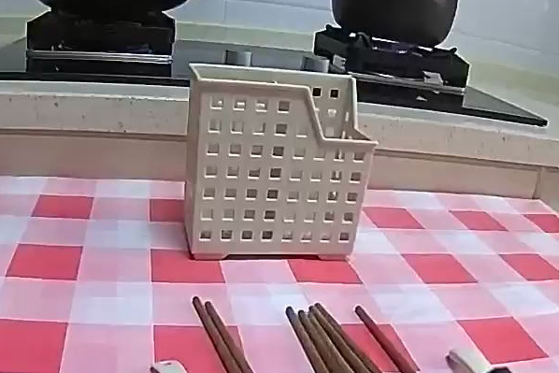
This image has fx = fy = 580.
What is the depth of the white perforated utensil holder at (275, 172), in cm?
46.7
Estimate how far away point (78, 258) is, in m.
0.449
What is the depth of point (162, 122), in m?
0.591
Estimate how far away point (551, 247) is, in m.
0.567
